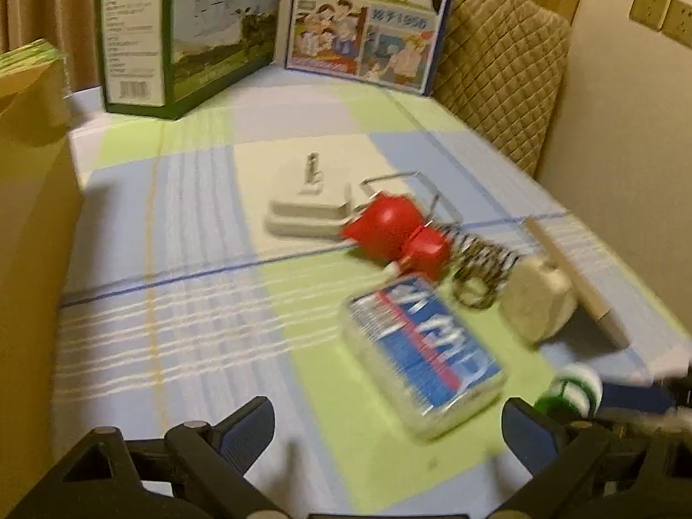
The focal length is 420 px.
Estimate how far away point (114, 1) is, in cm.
28.3
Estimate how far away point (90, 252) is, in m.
0.241
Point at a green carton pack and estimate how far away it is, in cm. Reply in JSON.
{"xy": [185, 22], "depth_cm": 32.6}
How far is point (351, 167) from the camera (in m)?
0.373
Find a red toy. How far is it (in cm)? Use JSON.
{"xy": [389, 230], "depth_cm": 26.4}
